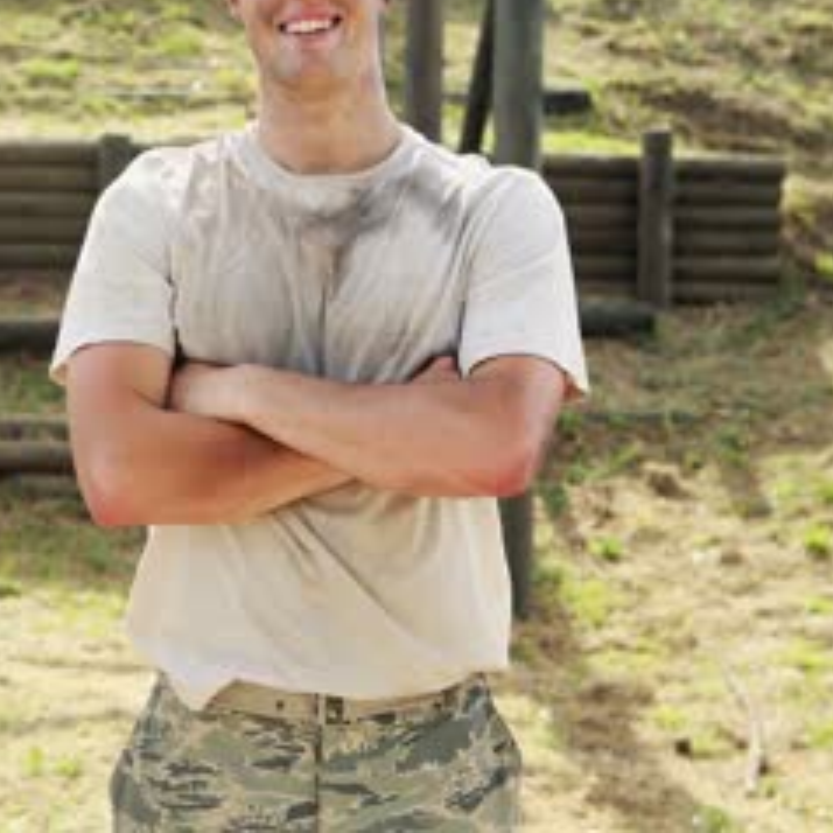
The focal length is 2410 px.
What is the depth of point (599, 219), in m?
11.156
